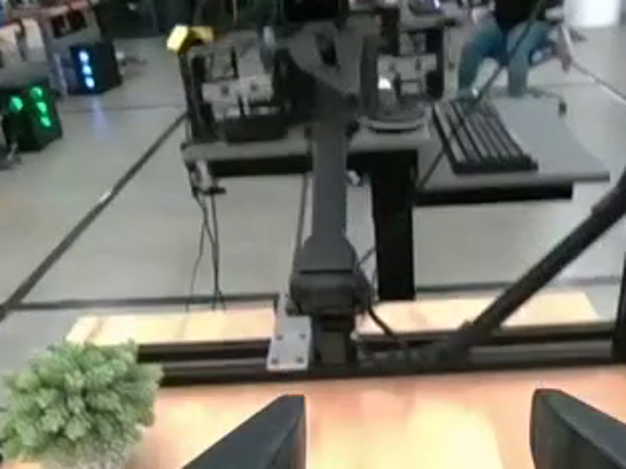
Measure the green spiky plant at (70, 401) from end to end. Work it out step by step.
Real size ≈ 13.1 cm
Opposite edges: (9, 401), (153, 401)
Apparent size = 153 - 9 = 144 px
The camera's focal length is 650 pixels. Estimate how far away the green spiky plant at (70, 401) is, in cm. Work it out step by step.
Depth = focal length · real size / apparent size = 650 · 13.1 / 144 = 59.1 cm
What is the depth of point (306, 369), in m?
0.80
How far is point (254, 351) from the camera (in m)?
0.84
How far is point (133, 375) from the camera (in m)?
0.65
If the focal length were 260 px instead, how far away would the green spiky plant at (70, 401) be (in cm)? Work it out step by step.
Depth = focal length · real size / apparent size = 260 · 13.1 / 144 = 23.7 cm
